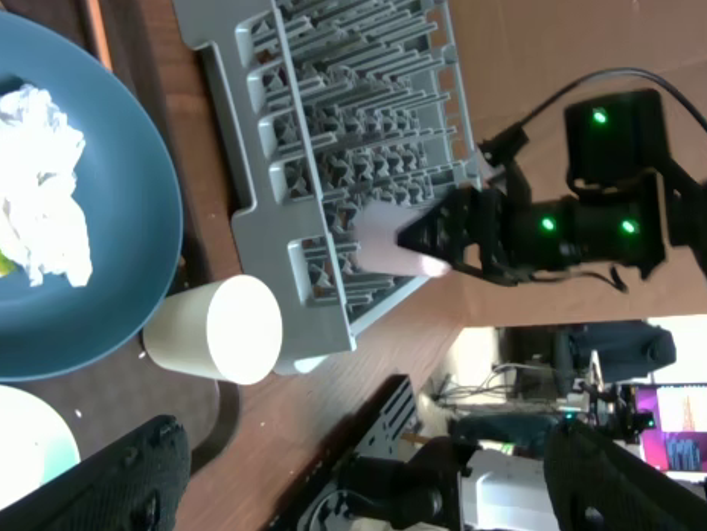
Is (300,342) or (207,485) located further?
(300,342)

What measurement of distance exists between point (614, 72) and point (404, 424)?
0.623 meters

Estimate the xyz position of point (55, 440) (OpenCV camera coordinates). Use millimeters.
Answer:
(-166, 98, 277)

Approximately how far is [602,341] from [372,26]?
3.118 metres

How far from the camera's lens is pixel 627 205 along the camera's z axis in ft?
1.180

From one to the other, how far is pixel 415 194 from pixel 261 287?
0.474m

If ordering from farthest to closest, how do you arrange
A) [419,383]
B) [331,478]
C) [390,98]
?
[419,383], [390,98], [331,478]

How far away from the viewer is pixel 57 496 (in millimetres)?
65

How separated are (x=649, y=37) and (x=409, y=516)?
757 mm

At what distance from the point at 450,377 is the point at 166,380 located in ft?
9.780

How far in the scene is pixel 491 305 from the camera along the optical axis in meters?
0.999

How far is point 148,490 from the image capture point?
86 mm

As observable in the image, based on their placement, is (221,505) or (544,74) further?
(544,74)

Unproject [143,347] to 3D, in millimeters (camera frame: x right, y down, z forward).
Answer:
(-159, 62, 378)

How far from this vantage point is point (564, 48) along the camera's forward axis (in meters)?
0.798

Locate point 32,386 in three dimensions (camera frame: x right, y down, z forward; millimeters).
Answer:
(-199, 75, 309)

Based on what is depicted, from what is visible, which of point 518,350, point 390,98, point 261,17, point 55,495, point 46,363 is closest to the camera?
point 55,495

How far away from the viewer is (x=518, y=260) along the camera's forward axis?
16.11 inches

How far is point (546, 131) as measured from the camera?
2.778 feet

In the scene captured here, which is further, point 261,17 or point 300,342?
point 300,342

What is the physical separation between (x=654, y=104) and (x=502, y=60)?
1.849 feet

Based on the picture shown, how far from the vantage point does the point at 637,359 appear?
3093 mm

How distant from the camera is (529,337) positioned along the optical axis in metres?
3.493
